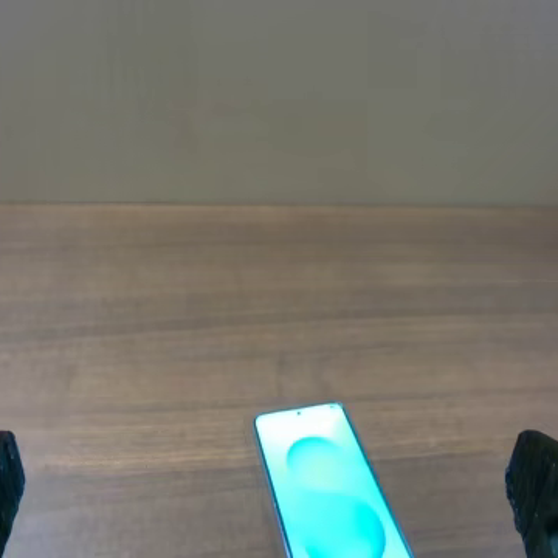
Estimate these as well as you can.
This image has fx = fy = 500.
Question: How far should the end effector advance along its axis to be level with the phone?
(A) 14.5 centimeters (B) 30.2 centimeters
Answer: A

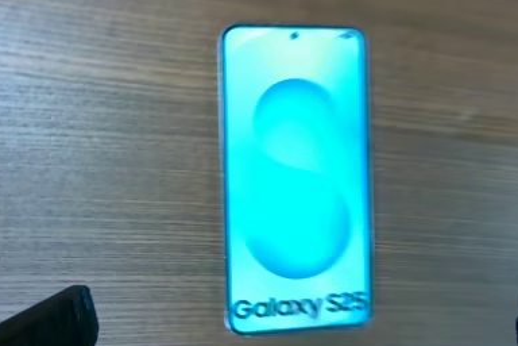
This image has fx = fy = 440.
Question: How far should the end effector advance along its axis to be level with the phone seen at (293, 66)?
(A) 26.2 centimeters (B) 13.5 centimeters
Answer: B

